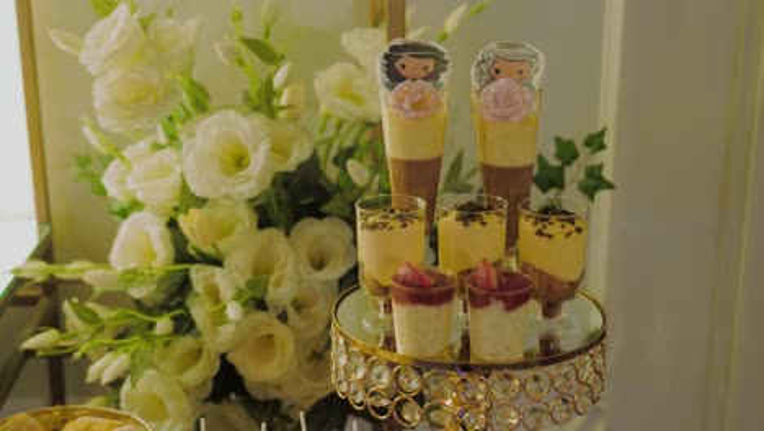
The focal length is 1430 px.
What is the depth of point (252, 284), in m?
1.107
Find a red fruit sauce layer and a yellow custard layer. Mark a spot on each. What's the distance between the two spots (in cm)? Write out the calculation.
Red fruit sauce layer: pixel (503, 293), depth ~ 97.7 cm
Yellow custard layer: pixel (506, 137), depth ~ 103.6 cm
Offset across the image ~ 10.9 cm
Depth offset = 103.6 - 97.7 = 5.9 cm
Distance = sqrt(offset across the image**2 + depth offset**2) = sqrt(10.9**2 + 5.9**2) = 12.4 cm
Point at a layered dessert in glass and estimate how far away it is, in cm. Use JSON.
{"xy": [506, 121], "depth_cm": 103.0}
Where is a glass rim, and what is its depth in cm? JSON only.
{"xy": [390, 199], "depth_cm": 106.5}
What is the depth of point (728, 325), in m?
1.317
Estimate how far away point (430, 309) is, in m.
0.988
